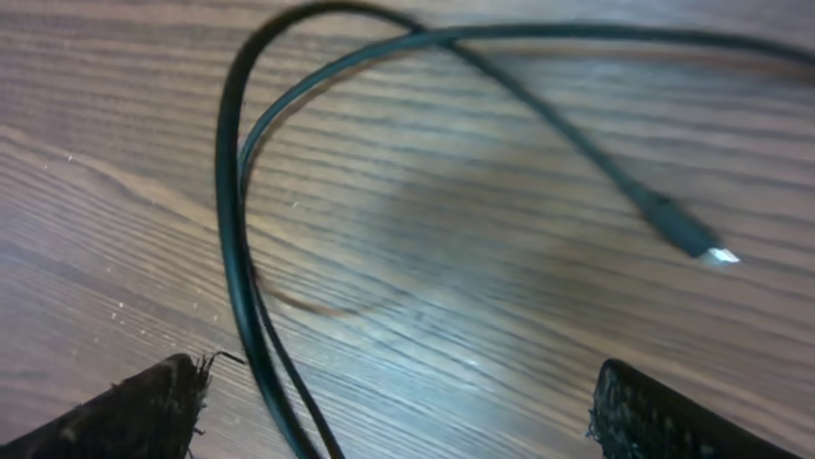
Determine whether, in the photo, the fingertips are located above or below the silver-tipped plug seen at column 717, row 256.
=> In the photo, the fingertips are below the silver-tipped plug seen at column 717, row 256.
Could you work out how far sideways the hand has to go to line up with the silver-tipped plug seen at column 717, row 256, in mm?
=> 123 mm to the right to line up with the silver-tipped plug seen at column 717, row 256.
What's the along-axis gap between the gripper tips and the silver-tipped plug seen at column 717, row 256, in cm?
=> Something like 7.0 cm.
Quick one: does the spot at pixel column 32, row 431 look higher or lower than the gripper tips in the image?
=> In the image, the spot at pixel column 32, row 431 appears lower than the gripper tips.
